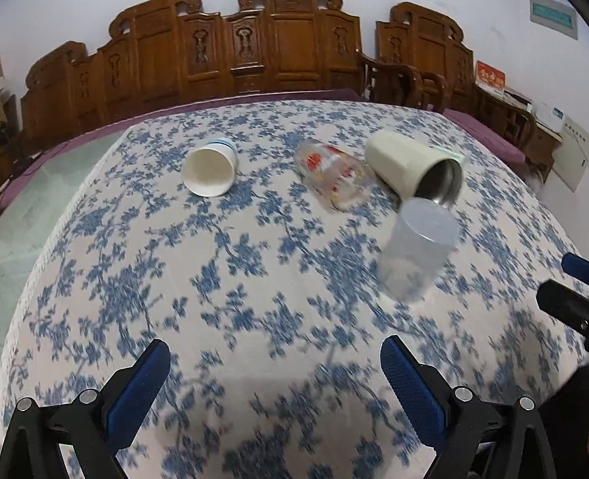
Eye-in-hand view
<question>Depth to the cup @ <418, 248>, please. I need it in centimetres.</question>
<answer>18.7 centimetres</answer>
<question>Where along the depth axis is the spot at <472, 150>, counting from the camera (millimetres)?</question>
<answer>533 millimetres</answer>
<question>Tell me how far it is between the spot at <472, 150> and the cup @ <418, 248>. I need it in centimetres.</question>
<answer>55.5 centimetres</answer>
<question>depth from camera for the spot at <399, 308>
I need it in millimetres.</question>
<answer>224 millimetres</answer>
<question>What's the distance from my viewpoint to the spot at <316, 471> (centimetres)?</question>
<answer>12.7 centimetres</answer>
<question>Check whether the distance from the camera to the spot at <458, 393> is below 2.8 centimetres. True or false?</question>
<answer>false</answer>
